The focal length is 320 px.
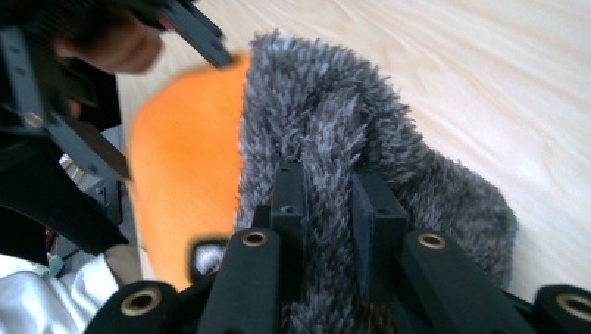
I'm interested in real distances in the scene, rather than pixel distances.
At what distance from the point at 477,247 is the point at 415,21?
23.1 cm

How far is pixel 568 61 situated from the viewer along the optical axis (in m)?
0.197

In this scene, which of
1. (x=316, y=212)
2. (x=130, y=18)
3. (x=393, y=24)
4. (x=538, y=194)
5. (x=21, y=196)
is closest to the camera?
(x=316, y=212)

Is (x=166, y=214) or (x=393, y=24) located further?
(x=393, y=24)

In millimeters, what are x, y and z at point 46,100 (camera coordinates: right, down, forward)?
(-111, -29, 140)

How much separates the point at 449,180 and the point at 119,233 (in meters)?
0.545

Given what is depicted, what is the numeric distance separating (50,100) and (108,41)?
2.50 inches

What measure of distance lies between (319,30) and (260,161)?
0.847 feet

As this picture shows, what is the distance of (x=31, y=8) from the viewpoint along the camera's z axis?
0.484 feet

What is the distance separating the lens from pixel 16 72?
13.9 centimetres

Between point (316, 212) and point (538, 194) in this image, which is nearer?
point (316, 212)

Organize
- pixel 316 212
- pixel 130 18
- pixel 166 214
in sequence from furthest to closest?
pixel 130 18 > pixel 166 214 > pixel 316 212

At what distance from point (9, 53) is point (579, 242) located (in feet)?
0.880

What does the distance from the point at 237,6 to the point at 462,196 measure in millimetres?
401

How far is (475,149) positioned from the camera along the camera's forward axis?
186 millimetres

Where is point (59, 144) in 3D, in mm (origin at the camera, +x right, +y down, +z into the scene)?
(-107, -10, 142)

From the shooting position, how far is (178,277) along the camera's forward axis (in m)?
0.112

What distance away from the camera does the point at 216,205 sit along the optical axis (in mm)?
118

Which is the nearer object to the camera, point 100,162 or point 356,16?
point 100,162

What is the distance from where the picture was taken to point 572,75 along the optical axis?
0.624 feet

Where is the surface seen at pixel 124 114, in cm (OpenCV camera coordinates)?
(-19.3, -6.0, 35.6)

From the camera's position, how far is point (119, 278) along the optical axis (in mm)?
324

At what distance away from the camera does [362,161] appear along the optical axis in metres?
0.091
